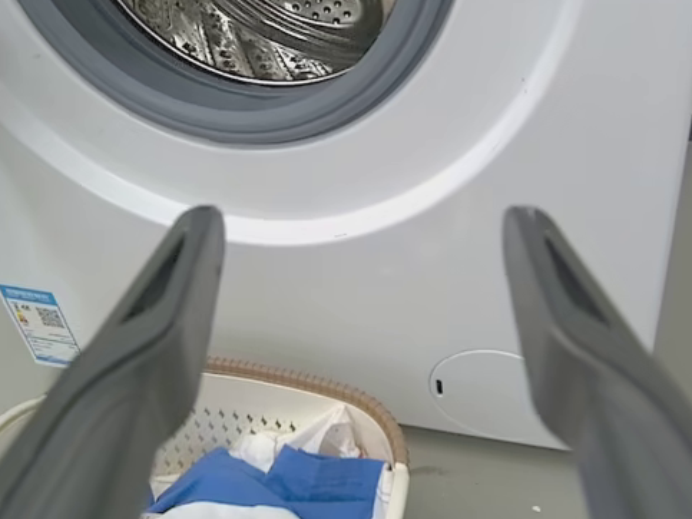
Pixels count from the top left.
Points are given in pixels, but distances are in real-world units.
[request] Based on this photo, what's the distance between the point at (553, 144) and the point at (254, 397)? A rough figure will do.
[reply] ~312 mm
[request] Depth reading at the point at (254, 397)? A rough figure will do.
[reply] ~585 mm
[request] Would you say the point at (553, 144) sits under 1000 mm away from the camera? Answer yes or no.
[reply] yes
